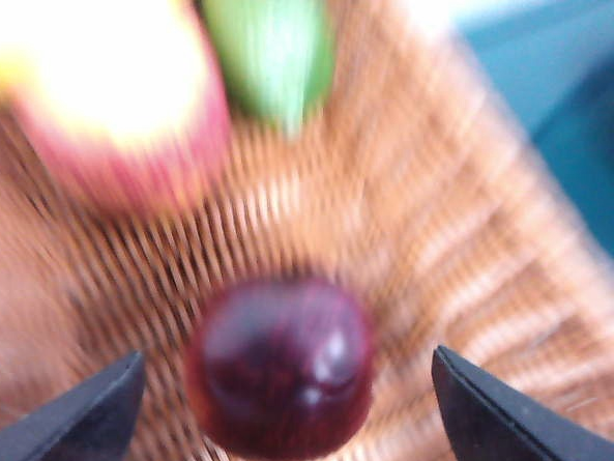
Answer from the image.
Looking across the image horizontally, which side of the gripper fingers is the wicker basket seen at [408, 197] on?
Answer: Right
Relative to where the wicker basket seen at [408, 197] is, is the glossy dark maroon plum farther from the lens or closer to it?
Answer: Closer
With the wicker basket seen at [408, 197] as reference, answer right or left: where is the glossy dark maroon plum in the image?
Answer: Left
